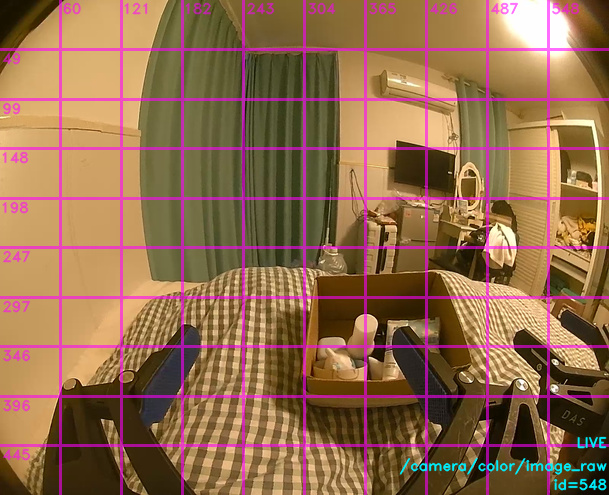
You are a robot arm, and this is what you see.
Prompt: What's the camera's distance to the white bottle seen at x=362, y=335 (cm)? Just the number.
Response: 30.0

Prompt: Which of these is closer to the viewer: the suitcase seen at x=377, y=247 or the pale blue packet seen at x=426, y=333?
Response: pale blue packet

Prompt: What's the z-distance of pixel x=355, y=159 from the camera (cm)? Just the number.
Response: 206.9

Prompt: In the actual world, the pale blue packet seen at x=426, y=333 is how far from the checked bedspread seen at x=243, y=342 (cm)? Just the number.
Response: 27.1

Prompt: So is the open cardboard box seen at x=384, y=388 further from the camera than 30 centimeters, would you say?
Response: no

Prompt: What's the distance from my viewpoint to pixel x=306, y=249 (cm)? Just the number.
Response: 236.9

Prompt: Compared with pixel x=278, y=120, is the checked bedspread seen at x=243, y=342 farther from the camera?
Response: no

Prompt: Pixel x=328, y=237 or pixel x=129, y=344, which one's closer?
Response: pixel x=129, y=344

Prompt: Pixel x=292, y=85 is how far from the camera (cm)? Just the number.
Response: 186.6

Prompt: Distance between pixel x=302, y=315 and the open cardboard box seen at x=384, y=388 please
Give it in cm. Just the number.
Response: 19.4

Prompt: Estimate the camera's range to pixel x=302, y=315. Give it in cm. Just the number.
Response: 39.0

